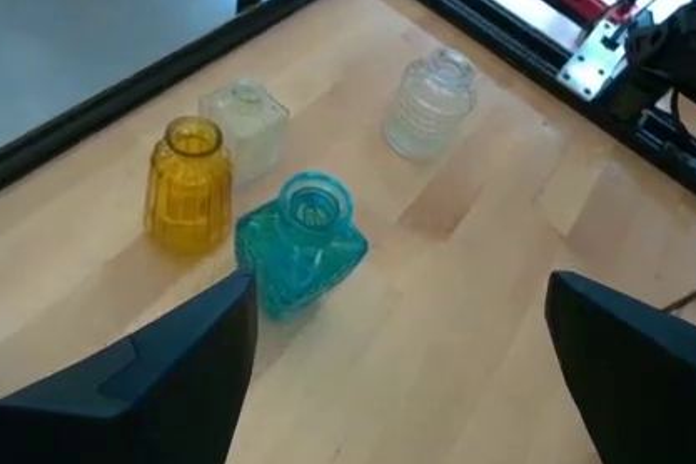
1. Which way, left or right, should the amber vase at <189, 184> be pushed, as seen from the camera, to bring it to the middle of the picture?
right
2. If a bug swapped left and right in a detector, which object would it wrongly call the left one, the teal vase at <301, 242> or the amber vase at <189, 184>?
the teal vase
